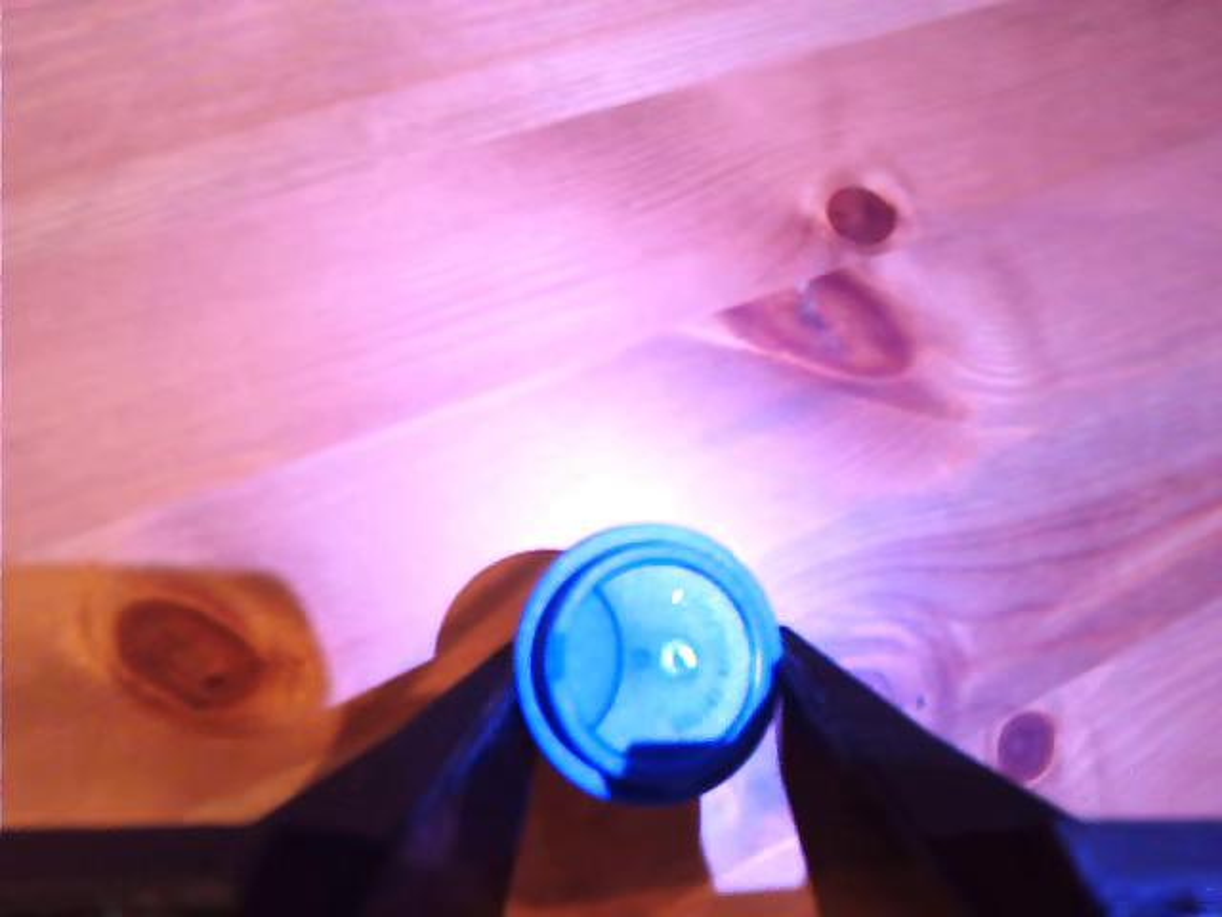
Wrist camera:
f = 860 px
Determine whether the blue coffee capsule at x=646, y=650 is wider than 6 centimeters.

No.

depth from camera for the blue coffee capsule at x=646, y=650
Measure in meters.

About 0.111 meters from the camera.

